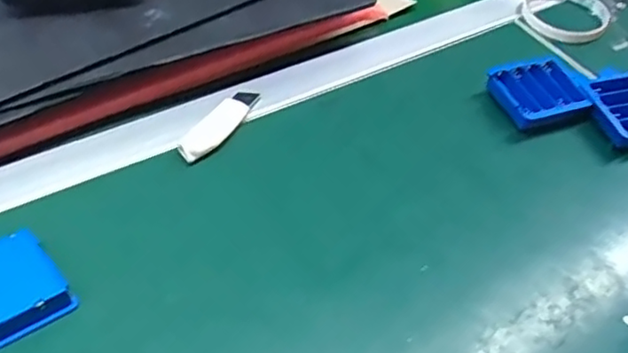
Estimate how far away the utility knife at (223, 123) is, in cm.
48.2
